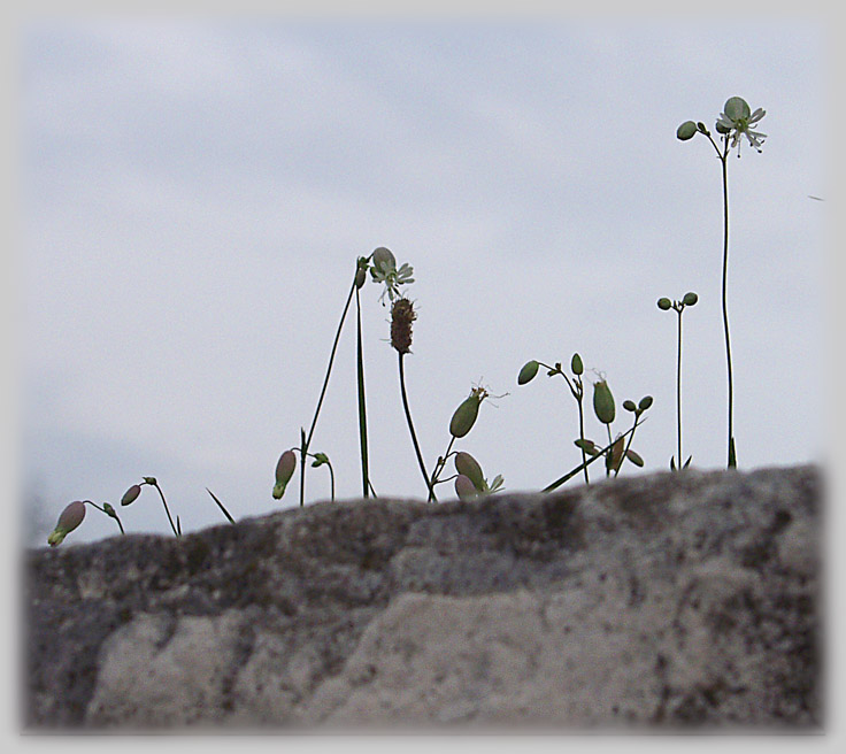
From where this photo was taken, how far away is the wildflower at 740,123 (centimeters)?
Approx. 53.8 cm.
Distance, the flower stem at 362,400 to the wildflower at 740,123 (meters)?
Approx. 0.169 m.
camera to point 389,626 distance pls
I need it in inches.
Approx. 13.5 in.
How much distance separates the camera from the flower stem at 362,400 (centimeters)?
Approx. 48.8 cm.
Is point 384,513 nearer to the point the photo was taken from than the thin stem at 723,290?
Yes.
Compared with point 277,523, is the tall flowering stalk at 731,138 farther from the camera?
Yes.
